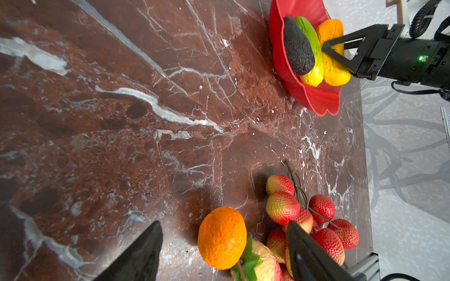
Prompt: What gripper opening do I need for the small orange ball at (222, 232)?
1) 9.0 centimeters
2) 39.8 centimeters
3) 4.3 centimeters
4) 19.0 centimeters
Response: 3

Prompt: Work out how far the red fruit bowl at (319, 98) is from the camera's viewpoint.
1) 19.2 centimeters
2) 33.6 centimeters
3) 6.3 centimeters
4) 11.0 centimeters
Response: 2

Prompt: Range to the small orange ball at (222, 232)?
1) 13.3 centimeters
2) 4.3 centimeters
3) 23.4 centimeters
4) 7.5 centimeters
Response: 1

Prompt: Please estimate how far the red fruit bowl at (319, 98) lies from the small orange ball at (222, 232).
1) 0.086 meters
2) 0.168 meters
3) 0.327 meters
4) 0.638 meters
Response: 3

